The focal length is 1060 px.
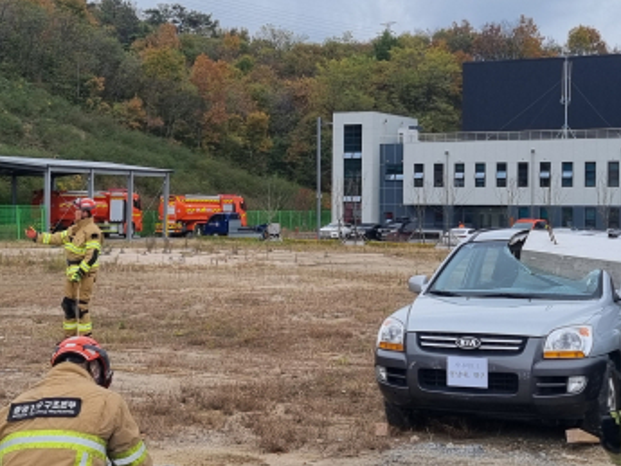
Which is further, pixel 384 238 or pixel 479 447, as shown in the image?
pixel 384 238

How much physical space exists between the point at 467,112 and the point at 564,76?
7787 mm

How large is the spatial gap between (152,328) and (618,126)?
61.8 metres

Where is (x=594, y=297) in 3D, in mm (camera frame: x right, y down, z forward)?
(2466, 561, 9287)

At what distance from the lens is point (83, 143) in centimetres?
7772

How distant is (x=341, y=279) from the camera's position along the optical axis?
94.2ft

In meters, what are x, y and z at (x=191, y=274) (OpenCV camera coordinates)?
(-3.34, 1.16, 29.84)

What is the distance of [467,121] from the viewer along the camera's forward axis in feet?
260

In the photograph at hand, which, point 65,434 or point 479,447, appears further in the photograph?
point 479,447

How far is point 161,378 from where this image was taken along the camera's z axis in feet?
40.3

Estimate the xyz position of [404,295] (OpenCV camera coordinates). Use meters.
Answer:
(2.07, 1.39, 23.59)

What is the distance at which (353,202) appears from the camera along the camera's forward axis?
79.9m

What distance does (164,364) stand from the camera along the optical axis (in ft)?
43.9

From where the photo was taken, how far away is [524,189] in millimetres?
72133

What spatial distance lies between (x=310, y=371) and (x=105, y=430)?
836 cm

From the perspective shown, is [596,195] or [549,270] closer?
[549,270]

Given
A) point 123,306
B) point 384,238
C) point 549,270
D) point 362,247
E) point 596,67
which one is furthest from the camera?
point 596,67

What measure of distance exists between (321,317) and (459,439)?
10.2 metres

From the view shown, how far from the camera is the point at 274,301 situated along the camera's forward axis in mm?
22047

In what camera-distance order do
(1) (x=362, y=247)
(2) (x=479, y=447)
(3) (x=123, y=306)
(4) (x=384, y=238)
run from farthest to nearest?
1. (4) (x=384, y=238)
2. (1) (x=362, y=247)
3. (3) (x=123, y=306)
4. (2) (x=479, y=447)

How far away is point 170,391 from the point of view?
11298 millimetres

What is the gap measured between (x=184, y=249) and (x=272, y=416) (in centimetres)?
3615

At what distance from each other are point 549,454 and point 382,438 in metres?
1.35
